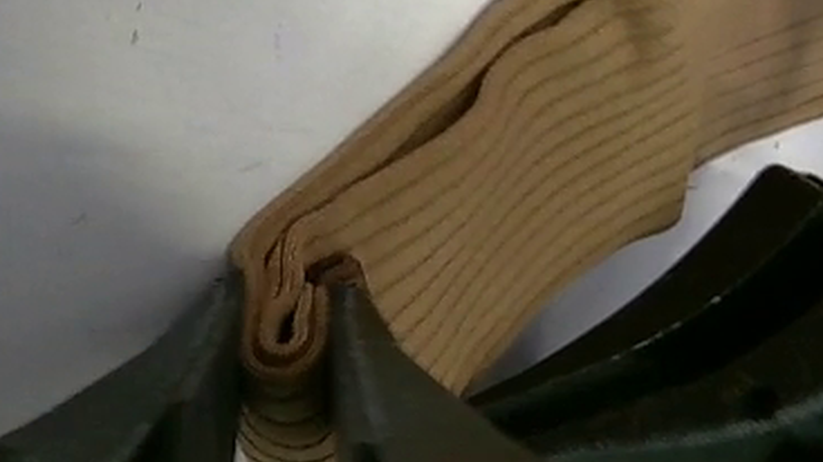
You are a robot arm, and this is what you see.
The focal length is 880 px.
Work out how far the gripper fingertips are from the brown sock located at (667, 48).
~10.2 centimeters

